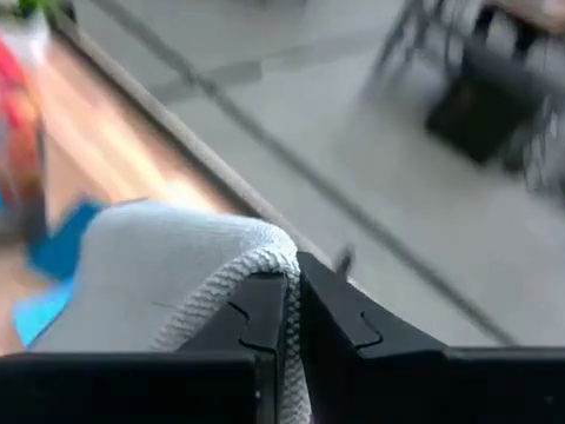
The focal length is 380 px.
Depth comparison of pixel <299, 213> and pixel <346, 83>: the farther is pixel <346, 83>.
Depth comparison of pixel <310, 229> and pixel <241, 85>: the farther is pixel <241, 85>.
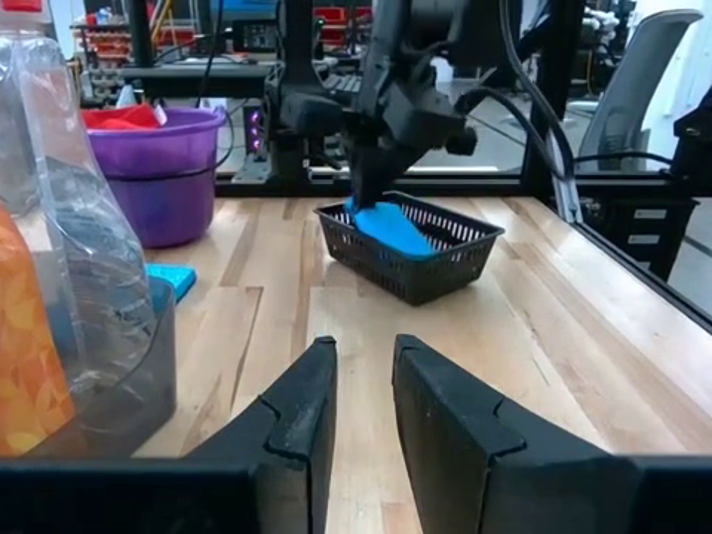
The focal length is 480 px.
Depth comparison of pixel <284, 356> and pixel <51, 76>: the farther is pixel <284, 356>.
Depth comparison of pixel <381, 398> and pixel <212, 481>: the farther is pixel <381, 398>.
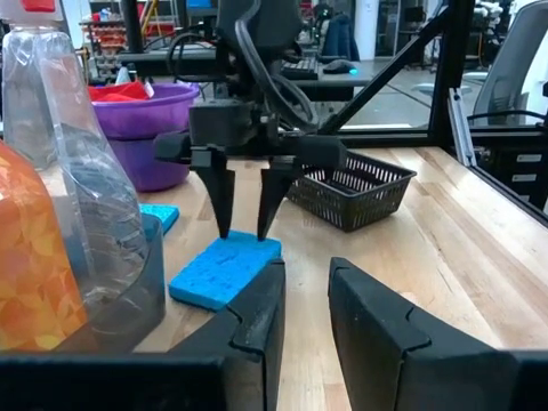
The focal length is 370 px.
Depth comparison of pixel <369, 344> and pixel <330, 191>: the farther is pixel <330, 191>.
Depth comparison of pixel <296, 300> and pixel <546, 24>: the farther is pixel <546, 24>.
